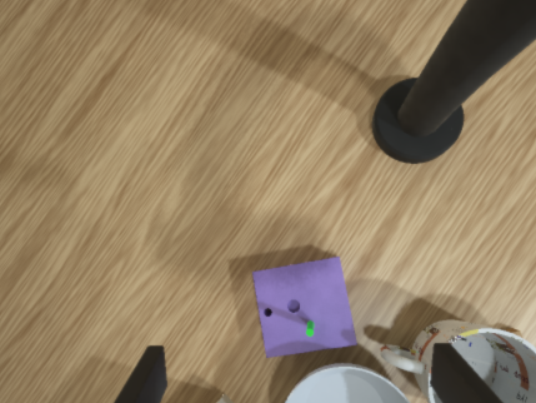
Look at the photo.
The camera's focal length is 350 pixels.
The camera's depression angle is 78°.
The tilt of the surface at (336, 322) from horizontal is 0°.
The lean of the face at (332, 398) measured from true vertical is 90°.
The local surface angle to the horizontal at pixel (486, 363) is 0°.
